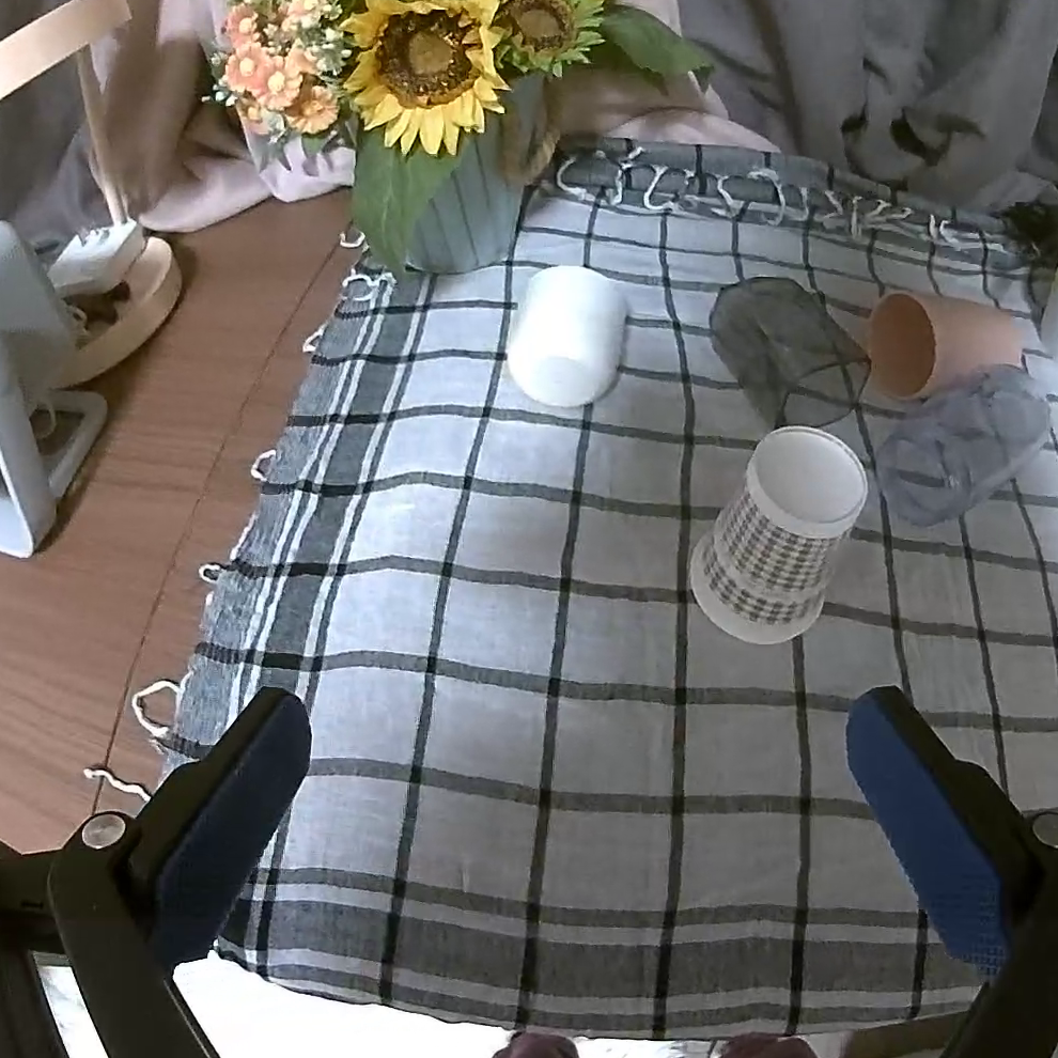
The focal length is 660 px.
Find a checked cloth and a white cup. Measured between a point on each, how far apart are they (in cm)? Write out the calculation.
Checked cloth: pixel (544, 744), depth ≈ 28.4 cm
White cup: pixel (571, 332), depth ≈ 35.6 cm
Offset in the image plane ≈ 20.4 cm
Depth offset = 35.6 − 28.4 = 7.2 cm
Distance = √(offset in the image plane² + depth offset²) = √(20.4² + 7.2²) = 21.6 cm
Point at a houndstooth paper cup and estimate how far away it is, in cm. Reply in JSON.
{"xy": [779, 546], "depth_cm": 26.1}
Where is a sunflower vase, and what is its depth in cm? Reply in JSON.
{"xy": [459, 209], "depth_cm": 42.2}
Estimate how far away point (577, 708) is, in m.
0.294
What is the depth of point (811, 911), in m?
0.238
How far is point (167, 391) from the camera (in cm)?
41.5
